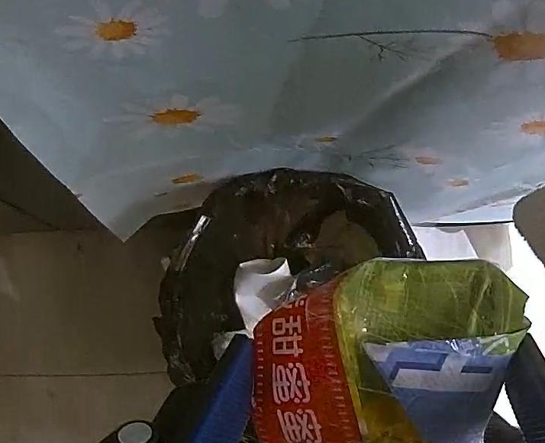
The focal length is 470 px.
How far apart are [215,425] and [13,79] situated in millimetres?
130

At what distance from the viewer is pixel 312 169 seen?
1.241 ft

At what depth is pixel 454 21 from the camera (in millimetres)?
121

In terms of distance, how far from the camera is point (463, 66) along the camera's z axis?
154 mm

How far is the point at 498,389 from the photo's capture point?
9.7 cm

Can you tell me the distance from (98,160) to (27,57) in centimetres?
12.6

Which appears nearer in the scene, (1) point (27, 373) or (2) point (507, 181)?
(2) point (507, 181)

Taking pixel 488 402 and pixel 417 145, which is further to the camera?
pixel 417 145

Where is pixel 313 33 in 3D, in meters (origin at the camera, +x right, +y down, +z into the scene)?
(0.010, -0.057, 0.136)

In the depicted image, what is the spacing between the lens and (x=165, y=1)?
114 mm

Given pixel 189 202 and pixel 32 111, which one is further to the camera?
pixel 189 202

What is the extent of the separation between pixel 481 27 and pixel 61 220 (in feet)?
2.51

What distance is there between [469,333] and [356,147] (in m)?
0.20

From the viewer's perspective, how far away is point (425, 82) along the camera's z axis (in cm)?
17.2

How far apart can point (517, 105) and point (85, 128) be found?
0.20m

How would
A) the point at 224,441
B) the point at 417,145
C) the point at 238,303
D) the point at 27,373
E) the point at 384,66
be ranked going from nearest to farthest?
the point at 224,441
the point at 384,66
the point at 417,145
the point at 238,303
the point at 27,373

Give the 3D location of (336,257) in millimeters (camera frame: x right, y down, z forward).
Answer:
(65, 36, 473)

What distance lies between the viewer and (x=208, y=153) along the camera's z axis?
11.58 inches

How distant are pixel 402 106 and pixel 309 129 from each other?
0.07m

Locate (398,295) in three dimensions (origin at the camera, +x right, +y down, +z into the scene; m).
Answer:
(0.029, 0.017, 0.105)

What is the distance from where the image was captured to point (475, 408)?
0.10 m

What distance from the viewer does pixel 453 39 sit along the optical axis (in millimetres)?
133

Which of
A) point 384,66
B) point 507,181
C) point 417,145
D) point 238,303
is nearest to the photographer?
point 384,66
